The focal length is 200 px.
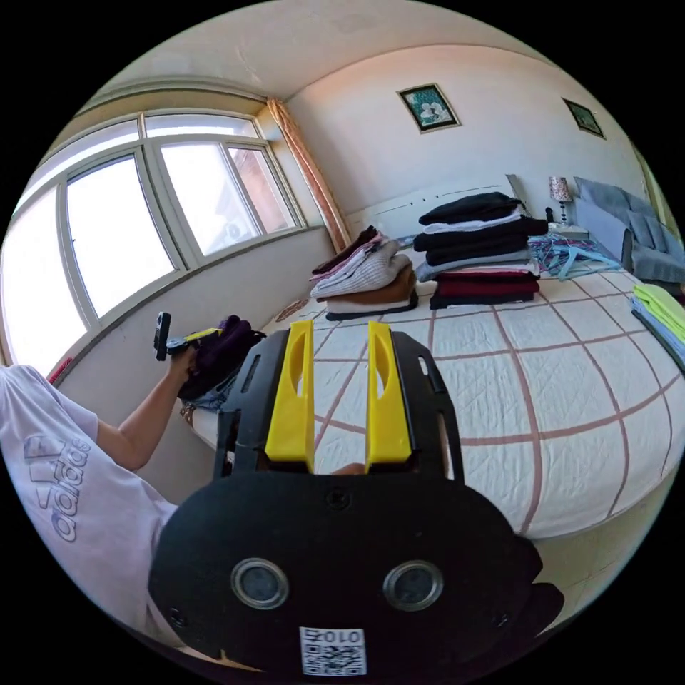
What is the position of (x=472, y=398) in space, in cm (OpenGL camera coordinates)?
(21.7, -8.0, -29.5)

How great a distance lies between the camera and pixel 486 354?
35.5 cm

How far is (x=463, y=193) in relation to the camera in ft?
4.347

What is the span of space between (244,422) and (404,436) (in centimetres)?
5.9

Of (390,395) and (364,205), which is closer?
(390,395)

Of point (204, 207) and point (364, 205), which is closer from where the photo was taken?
point (204, 207)

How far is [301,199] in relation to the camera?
1700 mm

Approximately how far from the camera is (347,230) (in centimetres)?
188.3

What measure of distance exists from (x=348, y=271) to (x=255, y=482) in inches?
26.85

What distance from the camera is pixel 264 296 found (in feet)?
4.137

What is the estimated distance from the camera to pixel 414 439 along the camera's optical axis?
0.064 m

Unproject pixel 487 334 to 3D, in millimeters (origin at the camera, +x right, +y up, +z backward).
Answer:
(339, 40, -403)

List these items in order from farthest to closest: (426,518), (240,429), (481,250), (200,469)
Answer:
(200,469) → (481,250) → (240,429) → (426,518)

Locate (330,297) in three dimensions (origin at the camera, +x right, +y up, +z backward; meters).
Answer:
(-0.052, 0.200, -0.741)

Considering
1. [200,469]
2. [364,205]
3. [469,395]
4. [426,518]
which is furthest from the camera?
[364,205]

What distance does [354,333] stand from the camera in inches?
26.09

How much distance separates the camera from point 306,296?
1.393m

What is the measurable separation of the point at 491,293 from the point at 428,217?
10.76 inches

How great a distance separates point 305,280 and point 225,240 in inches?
27.93

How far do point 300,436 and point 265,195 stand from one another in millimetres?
2256

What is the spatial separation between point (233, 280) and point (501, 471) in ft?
4.546

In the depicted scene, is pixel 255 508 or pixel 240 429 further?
pixel 240 429

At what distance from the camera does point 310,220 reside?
181.9cm
